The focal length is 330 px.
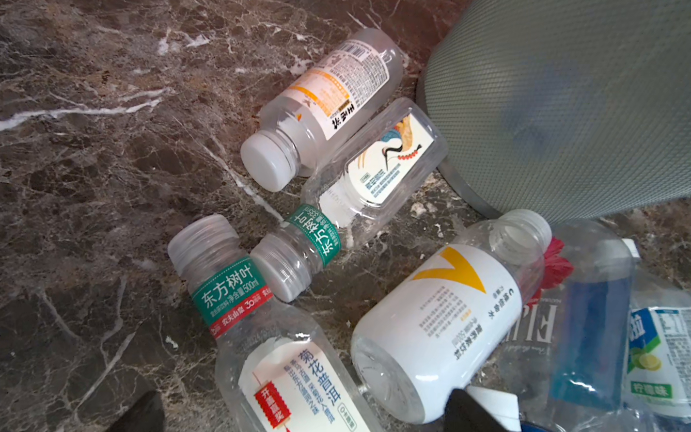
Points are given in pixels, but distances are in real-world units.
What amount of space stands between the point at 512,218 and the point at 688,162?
0.098 meters

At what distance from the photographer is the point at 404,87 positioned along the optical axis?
347 millimetres

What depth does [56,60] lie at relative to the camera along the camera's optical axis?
8.40 inches

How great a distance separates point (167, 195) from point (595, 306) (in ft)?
1.053

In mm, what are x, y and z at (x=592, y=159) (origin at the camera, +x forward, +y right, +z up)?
(258, 171, 37)

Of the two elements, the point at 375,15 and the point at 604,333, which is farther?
the point at 375,15

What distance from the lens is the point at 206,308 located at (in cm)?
17.2

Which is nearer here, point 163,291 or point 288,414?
point 288,414

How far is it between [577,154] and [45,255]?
364mm

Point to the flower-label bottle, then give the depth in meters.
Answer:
(323,423), 0.158 meters

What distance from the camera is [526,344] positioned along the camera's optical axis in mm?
262

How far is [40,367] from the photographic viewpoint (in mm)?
162

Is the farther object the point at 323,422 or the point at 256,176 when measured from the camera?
the point at 256,176

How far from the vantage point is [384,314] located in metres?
0.208

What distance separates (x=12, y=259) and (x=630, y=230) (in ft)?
1.879

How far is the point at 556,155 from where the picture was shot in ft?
0.882

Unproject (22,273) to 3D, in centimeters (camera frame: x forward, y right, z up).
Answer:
(17.0, -19.4, -3.2)

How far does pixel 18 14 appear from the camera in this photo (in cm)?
21.2
